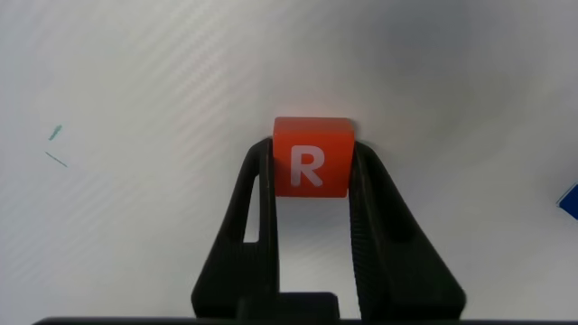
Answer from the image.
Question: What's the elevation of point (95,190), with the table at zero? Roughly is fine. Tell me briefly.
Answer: It's 0 millimetres up.

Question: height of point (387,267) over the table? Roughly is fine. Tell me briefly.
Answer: It's 61 millimetres up.

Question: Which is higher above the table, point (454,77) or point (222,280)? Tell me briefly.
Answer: It's point (222,280).

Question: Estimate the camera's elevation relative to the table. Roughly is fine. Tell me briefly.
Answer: It's 109 millimetres up.

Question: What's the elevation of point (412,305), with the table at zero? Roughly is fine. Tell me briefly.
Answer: It's 70 millimetres up.

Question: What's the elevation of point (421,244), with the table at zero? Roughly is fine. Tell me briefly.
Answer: It's 54 millimetres up.

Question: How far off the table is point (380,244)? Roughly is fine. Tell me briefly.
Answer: Its height is 54 millimetres.

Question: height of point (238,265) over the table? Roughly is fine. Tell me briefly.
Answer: It's 59 millimetres up.

